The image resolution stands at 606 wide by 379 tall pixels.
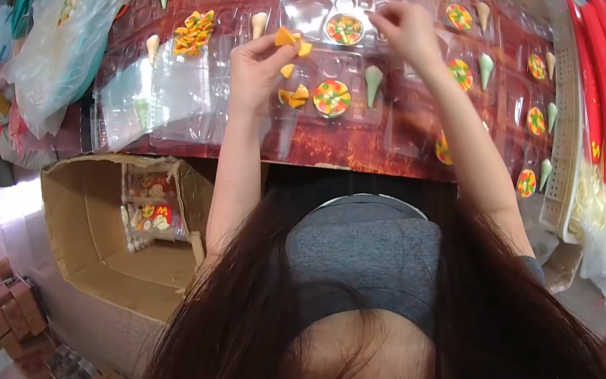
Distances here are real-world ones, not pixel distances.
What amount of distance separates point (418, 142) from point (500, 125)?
178 millimetres

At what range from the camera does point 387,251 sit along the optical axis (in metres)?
0.210

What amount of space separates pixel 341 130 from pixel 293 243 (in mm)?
226

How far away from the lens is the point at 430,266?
0.191 meters

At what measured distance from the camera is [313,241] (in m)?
0.233

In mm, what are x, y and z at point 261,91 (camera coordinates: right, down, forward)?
(-48, -111, 270)

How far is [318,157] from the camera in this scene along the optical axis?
406 mm

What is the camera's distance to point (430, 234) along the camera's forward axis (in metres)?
0.211

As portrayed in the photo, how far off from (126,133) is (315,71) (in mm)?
381

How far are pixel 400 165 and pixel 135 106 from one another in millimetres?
499

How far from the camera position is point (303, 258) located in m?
0.222

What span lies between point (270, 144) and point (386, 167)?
0.195 m

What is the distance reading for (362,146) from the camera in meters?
0.396

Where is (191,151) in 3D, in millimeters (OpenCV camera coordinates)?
(-203, -68, 423)

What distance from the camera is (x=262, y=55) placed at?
0.291 metres

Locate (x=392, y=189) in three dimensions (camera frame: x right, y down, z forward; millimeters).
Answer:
(149, 1, 406)

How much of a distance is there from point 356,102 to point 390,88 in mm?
60

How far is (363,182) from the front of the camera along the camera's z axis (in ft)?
1.356
